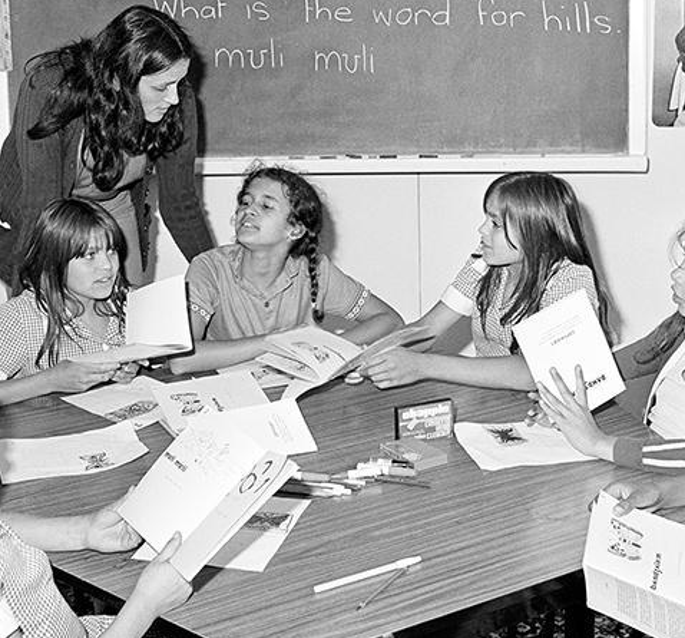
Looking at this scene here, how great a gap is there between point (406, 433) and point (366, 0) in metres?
2.16

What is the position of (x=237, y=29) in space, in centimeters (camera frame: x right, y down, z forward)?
(-34, -92, 449)

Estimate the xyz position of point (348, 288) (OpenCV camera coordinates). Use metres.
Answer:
(0.02, -0.08, 3.64)

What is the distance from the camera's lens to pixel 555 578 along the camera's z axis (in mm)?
2017

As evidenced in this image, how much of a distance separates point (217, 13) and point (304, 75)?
13.5 inches

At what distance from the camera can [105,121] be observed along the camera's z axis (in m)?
3.55

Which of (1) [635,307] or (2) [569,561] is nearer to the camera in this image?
(2) [569,561]

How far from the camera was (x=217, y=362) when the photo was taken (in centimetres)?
315

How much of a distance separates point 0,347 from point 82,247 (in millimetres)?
287

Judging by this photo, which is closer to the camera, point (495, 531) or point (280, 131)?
point (495, 531)

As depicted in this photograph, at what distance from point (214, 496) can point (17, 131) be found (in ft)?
6.46

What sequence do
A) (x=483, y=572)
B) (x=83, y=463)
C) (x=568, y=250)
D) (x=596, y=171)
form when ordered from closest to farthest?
(x=483, y=572) < (x=83, y=463) < (x=568, y=250) < (x=596, y=171)

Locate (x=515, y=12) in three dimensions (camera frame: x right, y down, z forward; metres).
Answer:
(0.53, -0.95, 4.36)

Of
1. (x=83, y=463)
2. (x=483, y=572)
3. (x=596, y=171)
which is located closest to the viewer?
(x=483, y=572)

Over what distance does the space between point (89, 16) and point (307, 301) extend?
1.52 m

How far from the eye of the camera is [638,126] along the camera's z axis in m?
4.37

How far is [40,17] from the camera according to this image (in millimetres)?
4573

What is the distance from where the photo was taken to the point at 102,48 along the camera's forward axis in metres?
3.52

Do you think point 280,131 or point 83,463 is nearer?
point 83,463

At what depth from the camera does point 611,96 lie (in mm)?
4372

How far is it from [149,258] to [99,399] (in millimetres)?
1634

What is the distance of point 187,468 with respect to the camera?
1.93 meters

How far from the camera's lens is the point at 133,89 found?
3.53 m
